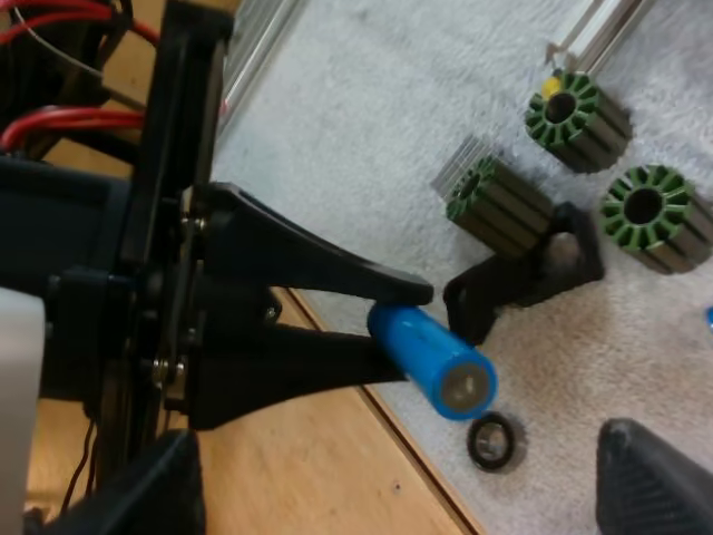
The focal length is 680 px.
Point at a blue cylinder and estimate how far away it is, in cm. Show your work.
Location: (451, 372)
Edges: (410, 377), (453, 334)
Apparent span = sqrt((453 - 410)^2 + (377 - 334)^2) = 61 px
Real span: about 1.6 cm
Distance from the camera = focal length * real span / apparent span = 680 * 1.6 / 61 = 17.8 cm
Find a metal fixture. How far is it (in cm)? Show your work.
Location: (577, 125)
Edges: (550, 97), (615, 160)
Apparent span = sqrt((615 - 550)^2 + (160 - 97)^2) = 91 px
Real span: about 4.7 cm
Distance from the camera = focal length * real span / apparent span = 680 * 4.7 / 91 = 35.1 cm
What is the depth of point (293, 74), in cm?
60.2
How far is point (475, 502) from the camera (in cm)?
36.2
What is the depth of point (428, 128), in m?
0.464
